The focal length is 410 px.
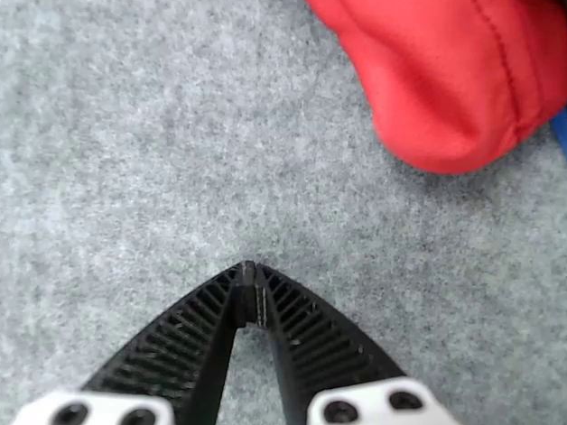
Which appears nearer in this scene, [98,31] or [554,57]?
[554,57]

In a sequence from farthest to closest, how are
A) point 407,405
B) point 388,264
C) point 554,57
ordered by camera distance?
1. point 388,264
2. point 554,57
3. point 407,405

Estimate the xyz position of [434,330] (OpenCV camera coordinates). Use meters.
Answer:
(0.045, 0.035, 0.126)

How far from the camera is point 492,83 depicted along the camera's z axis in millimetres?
100

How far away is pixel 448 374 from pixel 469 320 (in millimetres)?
17

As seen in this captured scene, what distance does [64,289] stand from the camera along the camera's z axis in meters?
0.14

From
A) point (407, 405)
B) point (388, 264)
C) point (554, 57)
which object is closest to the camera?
point (407, 405)

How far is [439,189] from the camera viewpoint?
0.13 m

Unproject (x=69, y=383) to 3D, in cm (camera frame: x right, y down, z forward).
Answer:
(-7.2, 5.7, 13.7)

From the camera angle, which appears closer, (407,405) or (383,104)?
(407,405)

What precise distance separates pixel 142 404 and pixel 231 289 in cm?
4.4

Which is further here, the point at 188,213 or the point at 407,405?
the point at 188,213

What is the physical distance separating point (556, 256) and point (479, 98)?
5.7 centimetres

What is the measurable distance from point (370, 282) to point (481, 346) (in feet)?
0.12

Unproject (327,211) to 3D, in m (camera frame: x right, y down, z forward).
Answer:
(0.014, 0.000, 0.129)

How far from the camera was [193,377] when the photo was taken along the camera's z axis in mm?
81

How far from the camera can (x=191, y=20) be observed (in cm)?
13.4

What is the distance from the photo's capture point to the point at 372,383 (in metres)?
0.08

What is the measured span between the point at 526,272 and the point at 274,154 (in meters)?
0.08

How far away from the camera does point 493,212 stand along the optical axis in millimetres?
125

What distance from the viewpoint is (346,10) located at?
109 millimetres

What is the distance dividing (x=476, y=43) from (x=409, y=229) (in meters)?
0.05

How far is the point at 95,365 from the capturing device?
0.443ft
